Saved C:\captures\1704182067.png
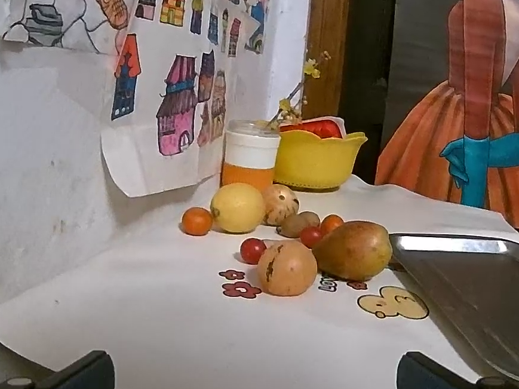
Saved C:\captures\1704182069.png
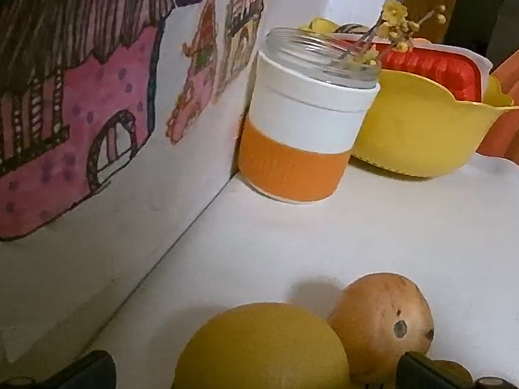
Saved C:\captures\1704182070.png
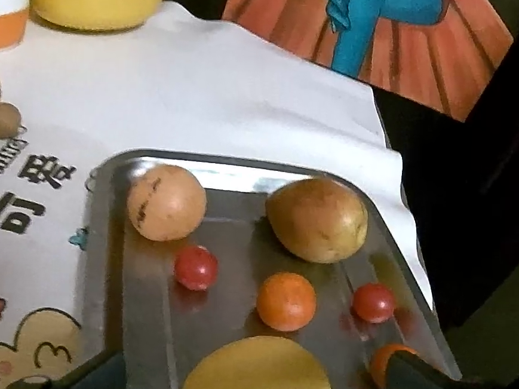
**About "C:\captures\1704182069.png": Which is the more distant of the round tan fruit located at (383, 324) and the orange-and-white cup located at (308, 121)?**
The orange-and-white cup

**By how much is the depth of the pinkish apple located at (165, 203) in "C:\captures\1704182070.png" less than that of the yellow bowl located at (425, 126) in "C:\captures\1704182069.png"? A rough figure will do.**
3 inches

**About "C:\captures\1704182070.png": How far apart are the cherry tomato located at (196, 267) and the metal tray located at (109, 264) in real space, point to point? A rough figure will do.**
Approx. 2 inches

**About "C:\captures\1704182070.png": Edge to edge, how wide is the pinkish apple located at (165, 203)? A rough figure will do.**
Approx. 2 inches

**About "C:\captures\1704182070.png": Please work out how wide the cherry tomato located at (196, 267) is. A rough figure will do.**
Approx. 1 inch

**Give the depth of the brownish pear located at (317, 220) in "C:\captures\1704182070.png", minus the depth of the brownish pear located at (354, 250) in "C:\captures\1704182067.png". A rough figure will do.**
-4 inches

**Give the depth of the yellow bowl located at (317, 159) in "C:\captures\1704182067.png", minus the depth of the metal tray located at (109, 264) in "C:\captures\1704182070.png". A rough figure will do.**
19 inches

